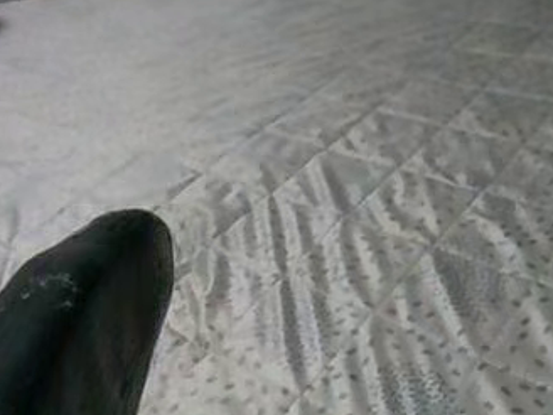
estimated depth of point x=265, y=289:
60.6 centimetres
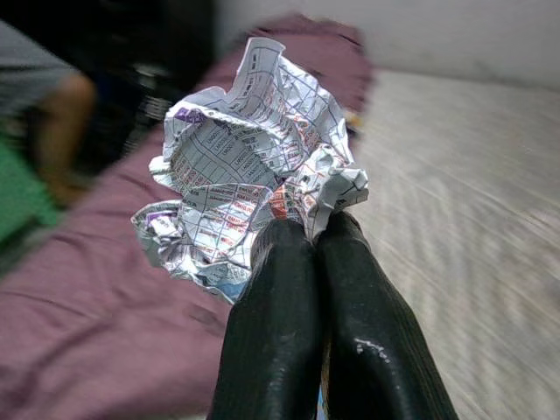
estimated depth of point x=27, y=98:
88.1 centimetres
